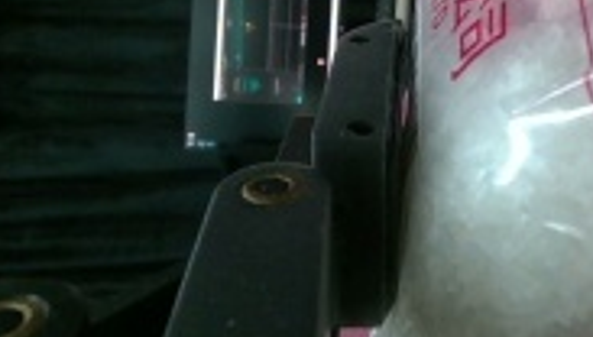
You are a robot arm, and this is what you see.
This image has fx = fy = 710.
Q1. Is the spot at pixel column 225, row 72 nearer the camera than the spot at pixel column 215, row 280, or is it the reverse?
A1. The spot at pixel column 215, row 280

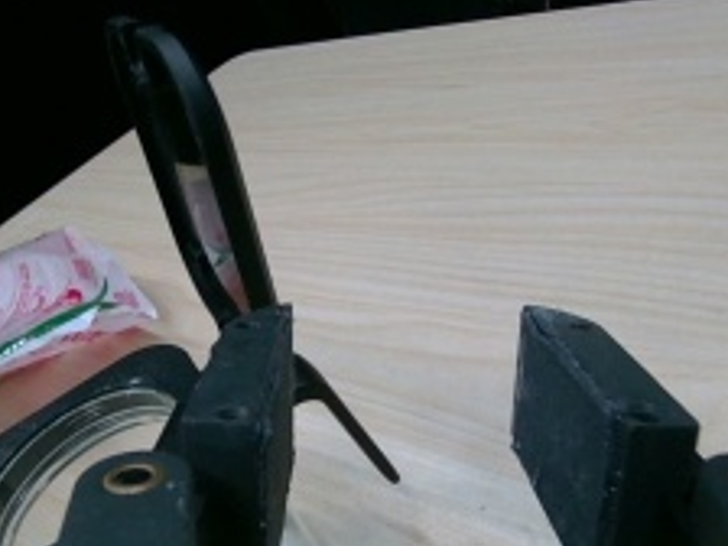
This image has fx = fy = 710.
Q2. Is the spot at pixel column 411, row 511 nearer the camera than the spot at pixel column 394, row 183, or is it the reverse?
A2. The spot at pixel column 411, row 511

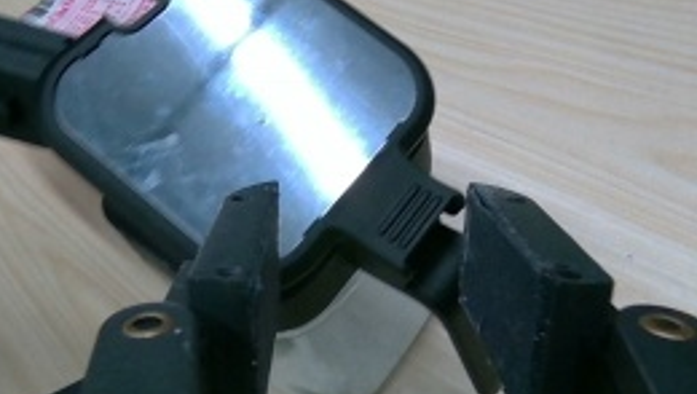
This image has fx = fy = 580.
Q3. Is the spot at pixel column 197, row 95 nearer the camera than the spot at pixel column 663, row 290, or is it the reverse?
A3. The spot at pixel column 197, row 95

